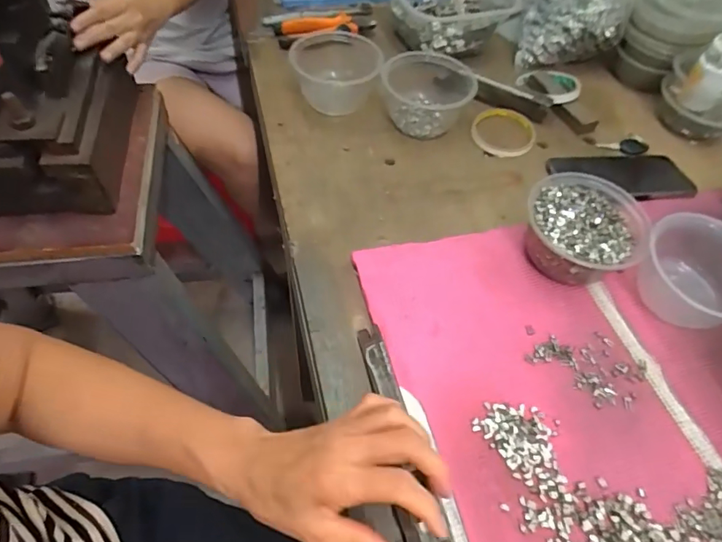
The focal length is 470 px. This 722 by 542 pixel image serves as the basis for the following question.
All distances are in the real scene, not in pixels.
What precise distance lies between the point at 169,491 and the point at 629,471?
0.456 meters

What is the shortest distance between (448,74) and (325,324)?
401 mm

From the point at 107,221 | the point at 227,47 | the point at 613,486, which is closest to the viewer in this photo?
the point at 613,486

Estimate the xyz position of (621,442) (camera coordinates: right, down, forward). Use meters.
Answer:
(0.212, 0.140, 0.381)

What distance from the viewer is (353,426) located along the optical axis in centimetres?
31.6

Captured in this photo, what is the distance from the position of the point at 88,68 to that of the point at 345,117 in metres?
0.302

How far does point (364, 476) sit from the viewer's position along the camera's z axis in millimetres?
282

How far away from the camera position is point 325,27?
67.2 centimetres

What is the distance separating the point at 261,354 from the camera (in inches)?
40.87

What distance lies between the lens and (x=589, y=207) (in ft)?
1.548

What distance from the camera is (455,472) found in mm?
361

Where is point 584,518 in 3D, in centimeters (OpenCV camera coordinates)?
(16.5, 18.2, 34.3)

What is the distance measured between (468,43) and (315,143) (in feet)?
0.967

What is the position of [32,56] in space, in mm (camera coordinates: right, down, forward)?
(-325, -212, 466)

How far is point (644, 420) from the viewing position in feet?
1.291

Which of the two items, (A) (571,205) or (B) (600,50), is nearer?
(A) (571,205)

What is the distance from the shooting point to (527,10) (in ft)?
2.304

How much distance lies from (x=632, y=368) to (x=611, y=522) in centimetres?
13.8

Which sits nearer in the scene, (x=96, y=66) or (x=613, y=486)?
(x=613, y=486)

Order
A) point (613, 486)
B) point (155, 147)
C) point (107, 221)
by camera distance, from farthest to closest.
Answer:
point (155, 147) > point (107, 221) > point (613, 486)

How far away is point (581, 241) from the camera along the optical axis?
438 mm

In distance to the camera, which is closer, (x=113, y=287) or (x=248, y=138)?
(x=113, y=287)

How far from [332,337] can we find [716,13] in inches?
25.79
